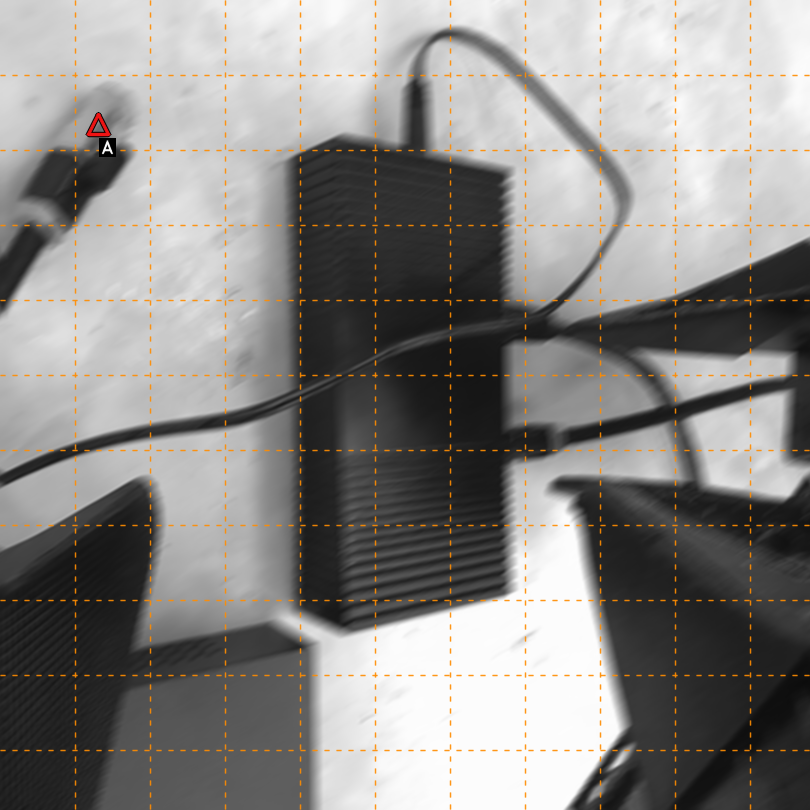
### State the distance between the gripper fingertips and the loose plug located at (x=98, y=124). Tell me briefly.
roughly 11.6 cm

